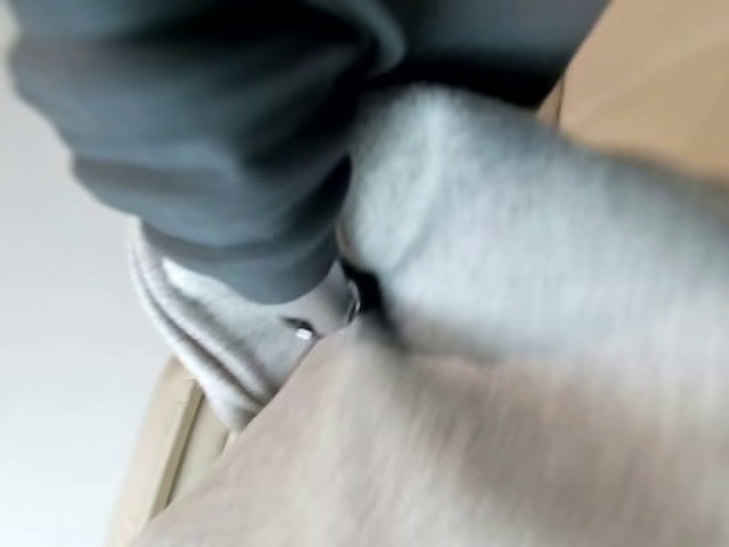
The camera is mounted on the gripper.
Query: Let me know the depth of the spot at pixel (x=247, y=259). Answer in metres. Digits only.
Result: 0.091
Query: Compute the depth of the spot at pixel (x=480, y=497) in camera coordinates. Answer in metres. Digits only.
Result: 0.087
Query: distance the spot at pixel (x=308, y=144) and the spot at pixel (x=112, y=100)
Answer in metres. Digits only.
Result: 0.030
